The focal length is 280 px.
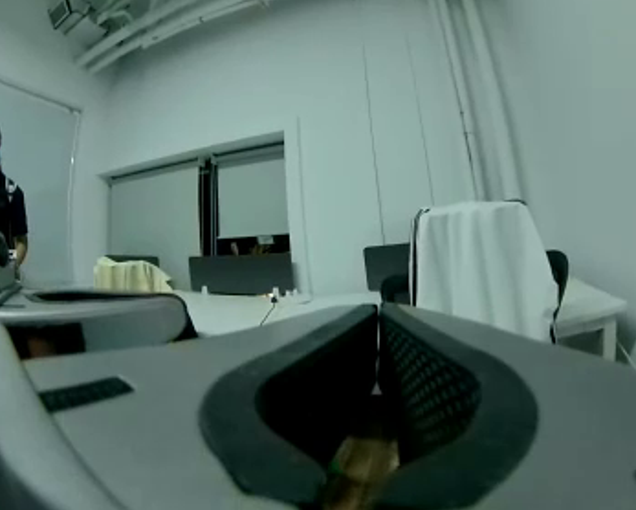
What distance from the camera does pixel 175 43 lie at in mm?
2005

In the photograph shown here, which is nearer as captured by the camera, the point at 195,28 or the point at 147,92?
the point at 195,28

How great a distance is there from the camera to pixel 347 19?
1442 mm

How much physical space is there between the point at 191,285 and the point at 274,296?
743 mm

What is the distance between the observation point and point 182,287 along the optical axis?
226.2 centimetres

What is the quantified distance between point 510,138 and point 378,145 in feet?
2.56

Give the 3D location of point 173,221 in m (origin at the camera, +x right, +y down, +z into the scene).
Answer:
(-1.185, -0.224, 2.248)

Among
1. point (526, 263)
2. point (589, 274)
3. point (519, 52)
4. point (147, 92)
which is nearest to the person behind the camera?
point (526, 263)

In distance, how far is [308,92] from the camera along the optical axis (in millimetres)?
1596

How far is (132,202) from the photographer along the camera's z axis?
2420 millimetres

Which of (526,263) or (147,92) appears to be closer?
(526,263)

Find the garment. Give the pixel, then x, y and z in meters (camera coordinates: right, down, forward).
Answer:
(482, 266), at (0.368, 0.045, 0.571)

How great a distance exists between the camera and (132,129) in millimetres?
2217

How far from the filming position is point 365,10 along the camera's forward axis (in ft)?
4.55

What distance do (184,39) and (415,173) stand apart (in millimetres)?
2355

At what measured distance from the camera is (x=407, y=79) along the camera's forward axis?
136.6cm

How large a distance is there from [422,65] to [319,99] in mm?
698

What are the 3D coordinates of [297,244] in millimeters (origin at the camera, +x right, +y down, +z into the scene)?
(-120, -57, 1690)
